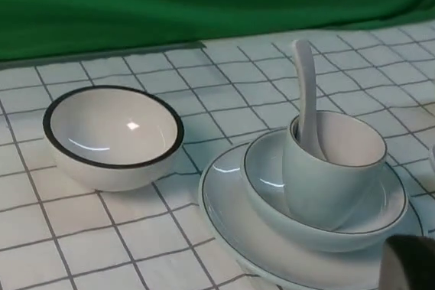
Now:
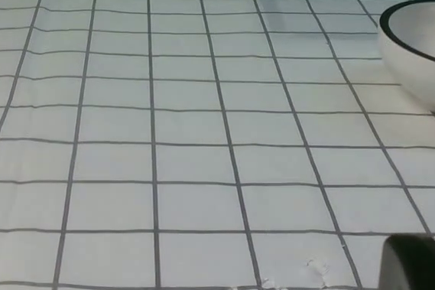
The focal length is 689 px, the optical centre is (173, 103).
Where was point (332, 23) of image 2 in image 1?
[12, 101]
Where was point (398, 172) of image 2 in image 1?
[66, 262]
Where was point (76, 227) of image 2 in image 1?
out of view
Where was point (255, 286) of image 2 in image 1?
out of view
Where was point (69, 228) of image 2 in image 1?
out of view
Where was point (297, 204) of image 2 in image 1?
out of view
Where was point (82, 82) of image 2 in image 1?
out of view
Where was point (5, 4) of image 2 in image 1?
out of view
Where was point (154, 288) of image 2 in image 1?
out of view
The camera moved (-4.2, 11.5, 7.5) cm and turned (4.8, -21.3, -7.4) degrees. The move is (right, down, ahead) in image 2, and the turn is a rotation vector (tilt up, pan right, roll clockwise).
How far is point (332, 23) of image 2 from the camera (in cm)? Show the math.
In image 1: (12, 101)
Lens distortion: small
With the camera's turn undone = (12, 101) rotated by (-4.8, 21.3, 7.4) degrees = (269, 155)
Parallax in y = 155 - 23 = 132 px
Pixels from centre = 155 - 103 = 52 px
Depth = (focal length · move down - pixels from centre · move ahead) / parallax = (689 · 11.5 - 52 · 7.5) / 132 = (7923.5 - 390) / 132 = 7533.5 / 132 = 57.1 cm
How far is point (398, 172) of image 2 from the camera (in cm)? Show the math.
In image 1: (66, 262)
Lens distortion: small
With the camera's turn undone = (66, 262) rotated by (-4.8, 21.3, 7.4) degrees = (301, 327)
Parallax in y = 327 - 172 = 155 px
Pixels from centre = 327 - 103 = 224 px
Depth = (focal length · move down - pixels from centre · move ahead) / parallax = (689 · 11.5 - 224 · 7.5) / 155 = (7923.5 - 1680) / 155 = 6243.5 / 155 = 40.3 cm
